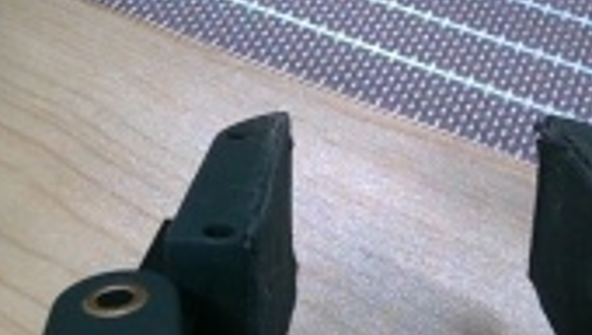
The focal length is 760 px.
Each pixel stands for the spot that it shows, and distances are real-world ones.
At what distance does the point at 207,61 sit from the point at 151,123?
18 mm

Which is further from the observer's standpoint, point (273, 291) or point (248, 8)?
point (248, 8)

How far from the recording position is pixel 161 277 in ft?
0.24

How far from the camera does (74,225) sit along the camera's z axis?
0.13 m

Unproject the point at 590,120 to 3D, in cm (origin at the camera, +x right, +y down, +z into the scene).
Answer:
(5.5, -0.9, 13.8)

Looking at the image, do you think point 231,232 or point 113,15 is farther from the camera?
point 113,15

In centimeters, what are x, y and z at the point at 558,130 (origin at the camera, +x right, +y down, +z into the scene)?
(3.3, -0.5, 9.2)

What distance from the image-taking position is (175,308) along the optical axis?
0.225 ft

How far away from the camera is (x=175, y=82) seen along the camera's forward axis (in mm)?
148

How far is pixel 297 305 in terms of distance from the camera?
12.2 centimetres

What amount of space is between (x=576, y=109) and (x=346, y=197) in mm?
48

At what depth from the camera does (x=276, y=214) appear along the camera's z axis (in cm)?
8.6

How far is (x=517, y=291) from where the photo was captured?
0.12m

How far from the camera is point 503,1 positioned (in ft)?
0.51

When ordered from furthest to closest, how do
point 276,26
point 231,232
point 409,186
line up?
point 276,26
point 409,186
point 231,232

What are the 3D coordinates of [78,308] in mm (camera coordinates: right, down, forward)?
(-19, 12, 68)

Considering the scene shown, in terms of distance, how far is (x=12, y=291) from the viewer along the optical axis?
0.13 meters

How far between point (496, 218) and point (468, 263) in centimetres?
1.0

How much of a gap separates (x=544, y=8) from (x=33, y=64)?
4.11 inches

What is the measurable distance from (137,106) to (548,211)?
8.2cm

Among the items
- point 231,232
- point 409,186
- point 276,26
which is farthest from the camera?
point 276,26

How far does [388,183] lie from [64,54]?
0.07m
